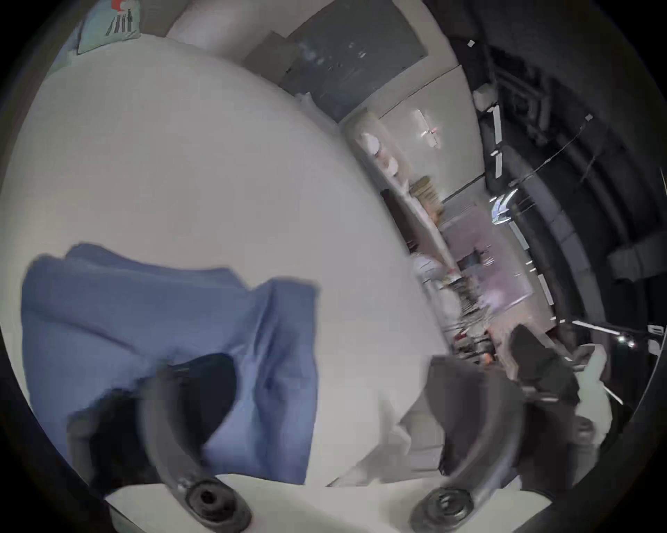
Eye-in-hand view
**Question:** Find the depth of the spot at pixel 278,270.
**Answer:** Maybe 219 millimetres.

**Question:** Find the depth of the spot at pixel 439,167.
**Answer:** Maybe 3752 millimetres.

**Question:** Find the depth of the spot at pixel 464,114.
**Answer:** Maybe 2504 millimetres.

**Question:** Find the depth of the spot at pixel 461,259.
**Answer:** Maybe 5839 millimetres.

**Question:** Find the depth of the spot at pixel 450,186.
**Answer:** Maybe 4438 millimetres.

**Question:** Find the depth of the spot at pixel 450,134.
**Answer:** Maybe 2956 millimetres.

